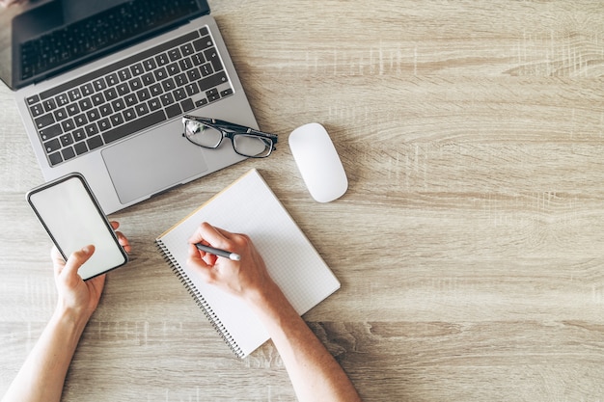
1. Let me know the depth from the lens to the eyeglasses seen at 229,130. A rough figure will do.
1144mm
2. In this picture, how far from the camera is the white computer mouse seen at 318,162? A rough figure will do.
1157mm
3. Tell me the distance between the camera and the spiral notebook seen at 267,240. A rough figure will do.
1182mm
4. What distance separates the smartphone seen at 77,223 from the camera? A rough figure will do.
1141mm
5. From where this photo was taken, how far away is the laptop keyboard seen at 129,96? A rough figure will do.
1168mm
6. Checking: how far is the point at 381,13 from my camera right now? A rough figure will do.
1183mm
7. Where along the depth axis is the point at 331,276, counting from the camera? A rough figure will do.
1172mm
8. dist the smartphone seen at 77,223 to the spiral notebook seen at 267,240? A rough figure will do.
263mm
